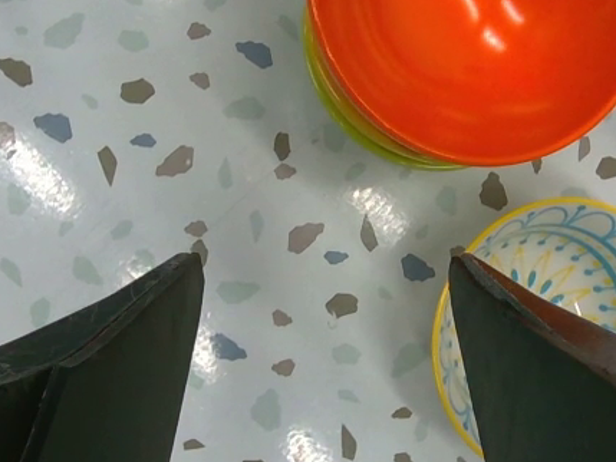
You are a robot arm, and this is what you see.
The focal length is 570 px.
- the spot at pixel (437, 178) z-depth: 0.288 metres
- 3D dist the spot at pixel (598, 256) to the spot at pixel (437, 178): 0.085 metres
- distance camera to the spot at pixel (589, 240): 0.260 metres
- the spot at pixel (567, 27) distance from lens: 0.186 metres
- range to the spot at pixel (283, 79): 0.279 metres
